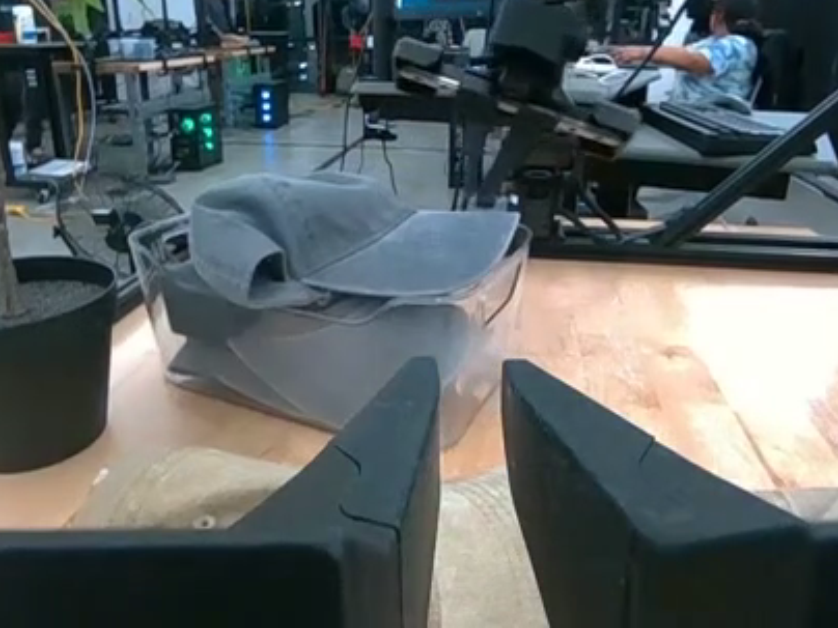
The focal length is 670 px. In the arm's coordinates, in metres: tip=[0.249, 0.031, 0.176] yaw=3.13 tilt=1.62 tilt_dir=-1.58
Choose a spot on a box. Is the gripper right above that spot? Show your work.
Box: pixel (353, 355)
Going straight down, the gripper lands: below the picture
Offset right in the picture ≈ -0.037 m
Offset up in the picture ≈ 0.247 m
Picture right, in the arm's axes = (cos(yaw), sin(yaw)) = (cos(3.13), sin(3.13)) = (-1.000, 0.012)
Picture up, in the arm's axes = (-sin(yaw), cos(yaw)) = (-0.012, -1.000)
Move = offset right × picture right + offset up × picture up = -0.037 × (-1.000, 0.012) + 0.247 × (-0.012, -1.000) = (0.034, -0.247) m
New position = tip + move = (0.249, 0.031) + (0.034, -0.247) = (0.283, -0.216) m
Length of the move = √(0.034² + (-0.247)²) = 0.249 m
Lined up (within 0.02 m)? 0.249 ≥ 0.02, so no
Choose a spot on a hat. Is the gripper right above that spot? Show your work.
Hat: pixel (332, 235)
Going straight down, the gripper lands: below the picture
Offset right in the picture ≈ -0.055 m
Offset up in the picture ≈ 0.324 m
Picture right, in the arm's axes = (cos(yaw), sin(yaw)) = (cos(3.13), sin(3.13)) = (-1.000, 0.012)
Picture up, in the arm's axes = (-sin(yaw), cos(yaw)) = (-0.012, -1.000)
Move = offset right × picture right + offset up × picture up = -0.055 × (-1.000, 0.012) + 0.324 × (-0.012, -1.000) = (0.051, -0.325) m
New position = tip + move = (0.249, 0.031) + (0.051, -0.325) = (0.300, -0.294) m
Length of the move = √(0.051² + (-0.325)²) = 0.329 m
Lined up (within 0.02 m)? 0.329 ≥ 0.02, so no
